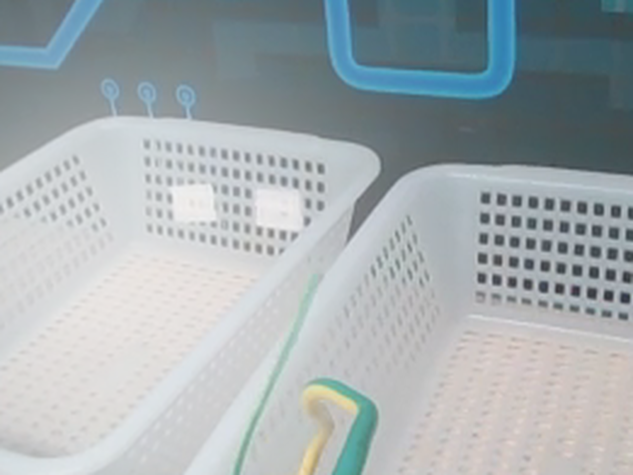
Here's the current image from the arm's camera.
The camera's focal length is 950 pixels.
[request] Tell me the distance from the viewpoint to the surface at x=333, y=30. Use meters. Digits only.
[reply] 0.657
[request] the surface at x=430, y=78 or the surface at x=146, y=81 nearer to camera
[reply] surface at x=430, y=78
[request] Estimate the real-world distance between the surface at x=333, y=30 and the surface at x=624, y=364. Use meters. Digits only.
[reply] 0.294
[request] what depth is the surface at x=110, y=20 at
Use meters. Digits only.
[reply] 0.735
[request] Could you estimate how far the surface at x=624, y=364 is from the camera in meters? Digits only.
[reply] 0.593
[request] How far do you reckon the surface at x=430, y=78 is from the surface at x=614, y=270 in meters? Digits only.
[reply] 0.175
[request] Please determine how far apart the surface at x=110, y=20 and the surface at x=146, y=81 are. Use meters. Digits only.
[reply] 0.055
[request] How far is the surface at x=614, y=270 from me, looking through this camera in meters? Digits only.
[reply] 0.603
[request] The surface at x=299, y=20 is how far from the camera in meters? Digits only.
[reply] 0.665
